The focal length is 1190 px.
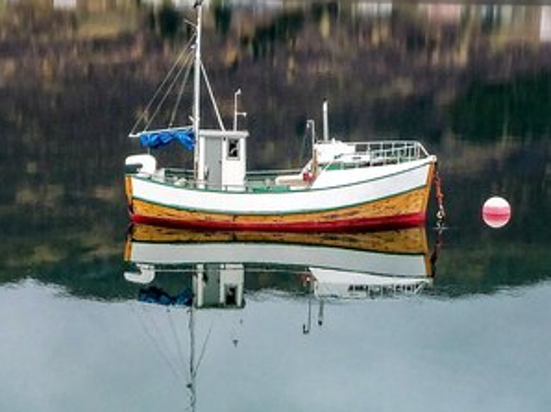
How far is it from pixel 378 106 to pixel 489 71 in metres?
15.0

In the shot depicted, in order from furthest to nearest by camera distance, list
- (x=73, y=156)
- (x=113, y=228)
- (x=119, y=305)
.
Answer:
(x=73, y=156) → (x=113, y=228) → (x=119, y=305)

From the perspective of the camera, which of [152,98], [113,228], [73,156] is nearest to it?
[113,228]

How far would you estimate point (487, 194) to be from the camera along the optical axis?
40971 millimetres

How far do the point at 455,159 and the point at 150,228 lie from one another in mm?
14528

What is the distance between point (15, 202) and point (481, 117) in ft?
79.0

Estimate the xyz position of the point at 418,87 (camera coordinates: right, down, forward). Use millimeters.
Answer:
(7574, -6250, 62686)

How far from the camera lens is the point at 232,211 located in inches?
1374

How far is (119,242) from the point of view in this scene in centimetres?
3524

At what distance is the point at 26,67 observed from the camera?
219ft

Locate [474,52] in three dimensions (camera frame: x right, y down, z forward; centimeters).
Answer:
(1297, -1001, 7711)

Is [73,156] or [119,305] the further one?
[73,156]

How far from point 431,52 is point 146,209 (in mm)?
44228

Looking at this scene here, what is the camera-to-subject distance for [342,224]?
36.1 m

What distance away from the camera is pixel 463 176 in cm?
4322

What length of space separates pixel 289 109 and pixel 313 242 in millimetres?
19947

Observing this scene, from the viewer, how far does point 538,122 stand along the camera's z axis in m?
53.7

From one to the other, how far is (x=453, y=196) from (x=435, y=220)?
2.84 metres

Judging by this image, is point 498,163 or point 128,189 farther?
point 498,163

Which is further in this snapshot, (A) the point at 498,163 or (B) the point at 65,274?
(A) the point at 498,163

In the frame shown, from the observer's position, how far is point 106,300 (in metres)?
30.6

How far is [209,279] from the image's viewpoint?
32077mm

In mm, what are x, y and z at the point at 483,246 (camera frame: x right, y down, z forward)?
(6186, 1215, 35374)
